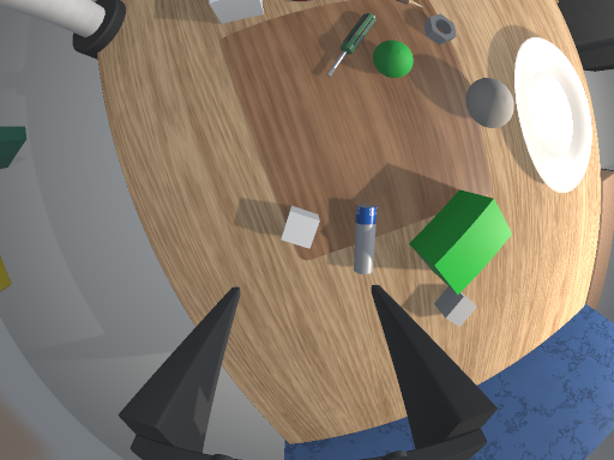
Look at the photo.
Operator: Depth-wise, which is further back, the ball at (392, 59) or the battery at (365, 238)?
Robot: battery
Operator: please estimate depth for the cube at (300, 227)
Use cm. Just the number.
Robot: 22.9
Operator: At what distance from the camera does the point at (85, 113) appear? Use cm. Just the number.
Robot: 88.1
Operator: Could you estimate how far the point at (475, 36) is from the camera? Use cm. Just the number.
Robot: 19.6
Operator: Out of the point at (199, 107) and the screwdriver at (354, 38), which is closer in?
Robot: screwdriver at (354, 38)
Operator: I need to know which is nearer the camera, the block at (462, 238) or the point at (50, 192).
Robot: block at (462, 238)
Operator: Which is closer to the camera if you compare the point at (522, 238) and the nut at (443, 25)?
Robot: nut at (443, 25)
